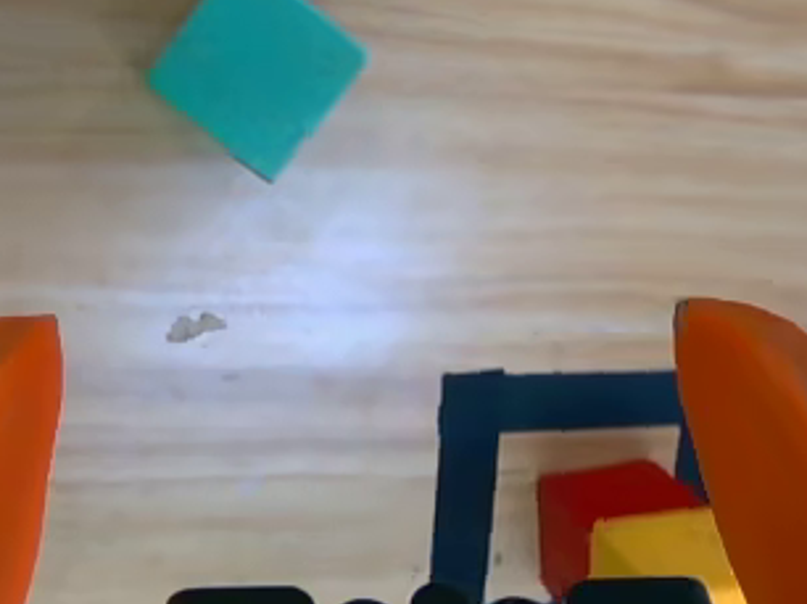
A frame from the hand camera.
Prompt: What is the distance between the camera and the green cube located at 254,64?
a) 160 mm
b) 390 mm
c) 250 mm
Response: c

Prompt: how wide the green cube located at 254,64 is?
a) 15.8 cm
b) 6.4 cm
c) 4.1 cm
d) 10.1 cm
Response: c

